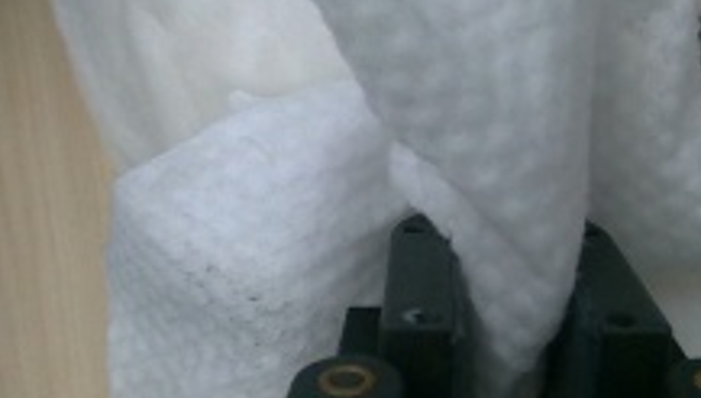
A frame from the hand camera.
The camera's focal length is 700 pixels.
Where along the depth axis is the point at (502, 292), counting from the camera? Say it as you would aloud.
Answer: eight centimetres
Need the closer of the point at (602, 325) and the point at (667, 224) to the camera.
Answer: the point at (602, 325)
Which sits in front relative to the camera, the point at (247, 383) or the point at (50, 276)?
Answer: the point at (247, 383)
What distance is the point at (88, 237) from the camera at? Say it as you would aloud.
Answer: twenty-five centimetres
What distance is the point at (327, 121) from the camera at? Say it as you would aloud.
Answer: ten centimetres
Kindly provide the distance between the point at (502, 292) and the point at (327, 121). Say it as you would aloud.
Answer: three centimetres
